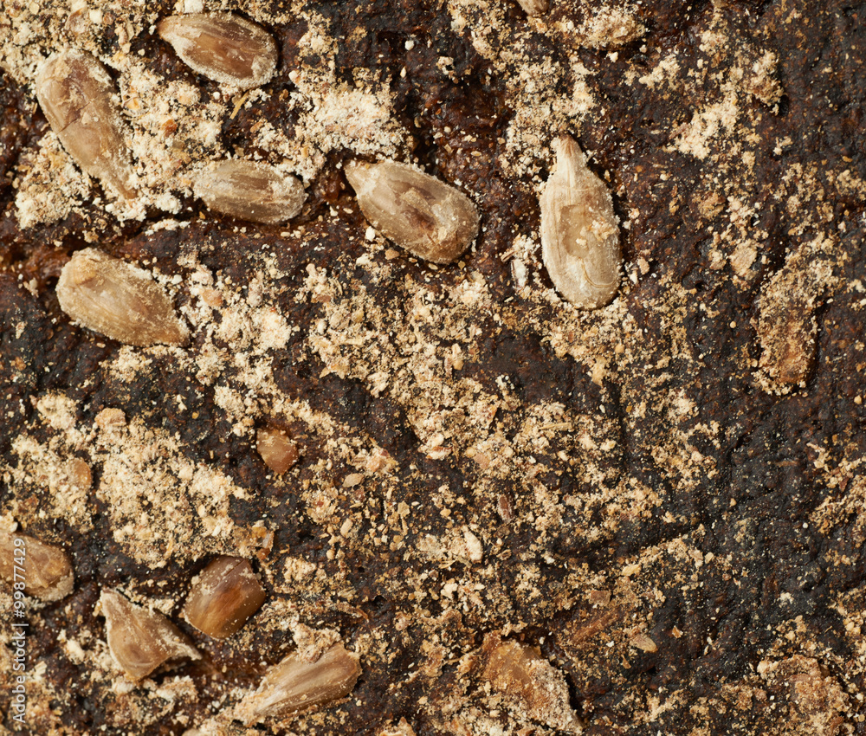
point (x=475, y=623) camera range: 6.5 centimeters
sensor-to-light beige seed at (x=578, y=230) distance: 6.3 centimeters
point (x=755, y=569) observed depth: 6.4 centimeters
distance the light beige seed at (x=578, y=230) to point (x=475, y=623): 2.9 centimeters
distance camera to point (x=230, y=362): 6.5 centimeters
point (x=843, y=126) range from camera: 6.1 centimeters
